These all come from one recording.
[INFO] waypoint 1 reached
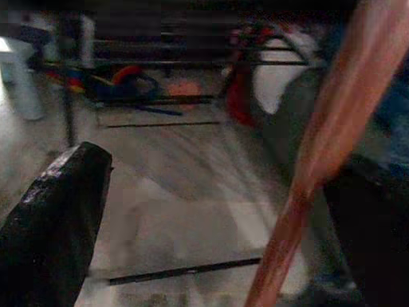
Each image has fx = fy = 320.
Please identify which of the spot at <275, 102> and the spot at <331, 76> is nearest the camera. The spot at <331, 76>
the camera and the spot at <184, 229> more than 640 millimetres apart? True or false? True
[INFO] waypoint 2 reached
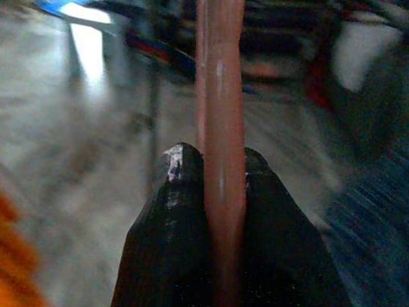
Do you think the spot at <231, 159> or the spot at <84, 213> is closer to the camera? The spot at <231, 159>
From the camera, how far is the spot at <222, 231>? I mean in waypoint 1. 956 millimetres
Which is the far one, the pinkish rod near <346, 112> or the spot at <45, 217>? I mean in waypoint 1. The pinkish rod near <346, 112>
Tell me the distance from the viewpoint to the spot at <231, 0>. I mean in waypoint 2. 70 millimetres
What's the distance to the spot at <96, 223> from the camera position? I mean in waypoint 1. 88 millimetres
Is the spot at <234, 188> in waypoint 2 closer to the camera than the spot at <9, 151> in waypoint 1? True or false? True
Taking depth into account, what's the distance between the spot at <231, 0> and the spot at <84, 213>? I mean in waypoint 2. 916 millimetres
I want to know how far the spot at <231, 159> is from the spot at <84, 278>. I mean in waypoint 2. 831 millimetres
